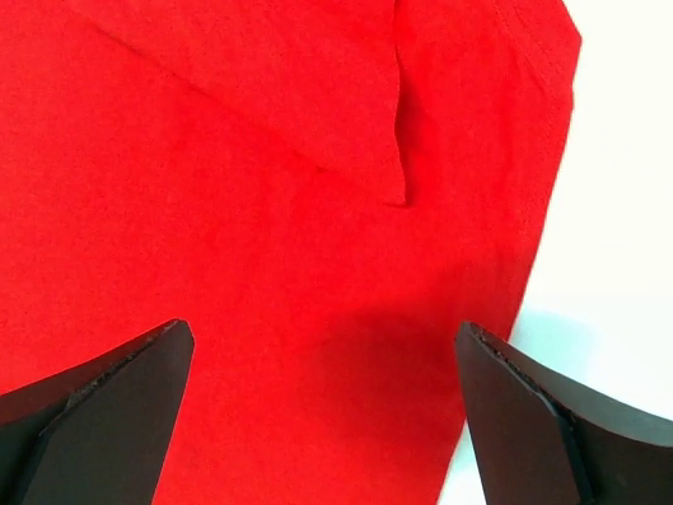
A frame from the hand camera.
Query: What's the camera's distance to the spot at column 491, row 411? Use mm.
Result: 114 mm
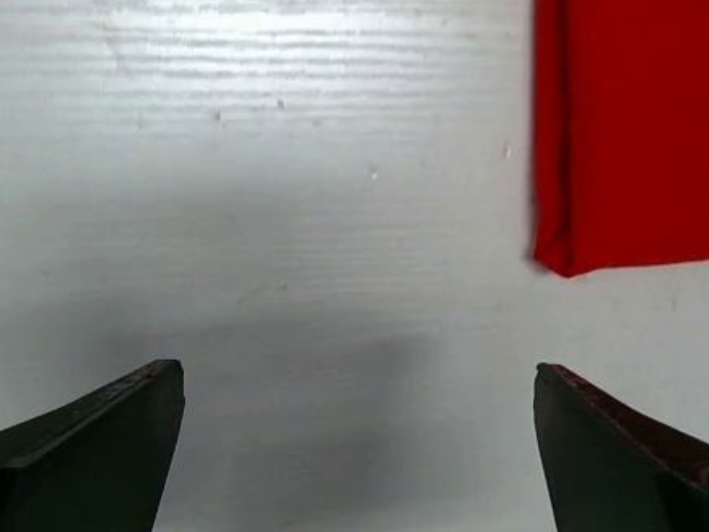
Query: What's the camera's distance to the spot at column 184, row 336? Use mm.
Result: 197 mm
